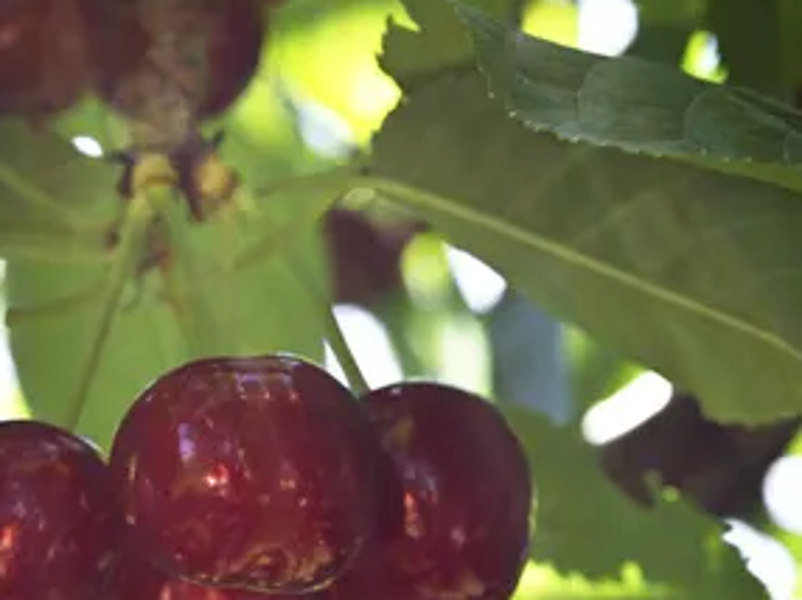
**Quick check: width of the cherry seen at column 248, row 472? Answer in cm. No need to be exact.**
2 centimeters

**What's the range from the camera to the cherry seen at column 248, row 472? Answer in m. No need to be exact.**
0.24 meters

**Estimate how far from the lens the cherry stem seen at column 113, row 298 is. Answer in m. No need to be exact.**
0.28 meters

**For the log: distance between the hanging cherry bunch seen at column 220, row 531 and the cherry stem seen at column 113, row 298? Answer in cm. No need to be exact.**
4 centimeters

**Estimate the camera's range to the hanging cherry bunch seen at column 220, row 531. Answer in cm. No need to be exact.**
24 centimeters

